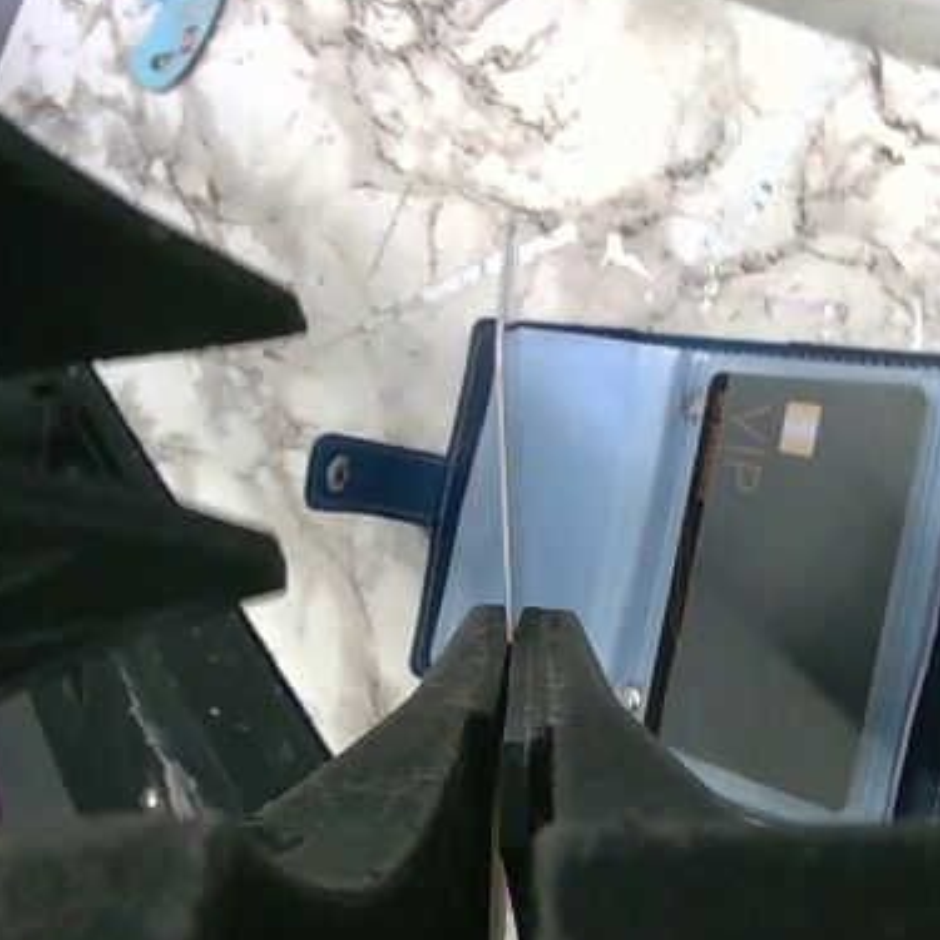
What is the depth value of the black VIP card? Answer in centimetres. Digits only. 22.9
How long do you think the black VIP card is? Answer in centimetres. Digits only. 8.5
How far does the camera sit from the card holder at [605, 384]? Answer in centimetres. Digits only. 27.0
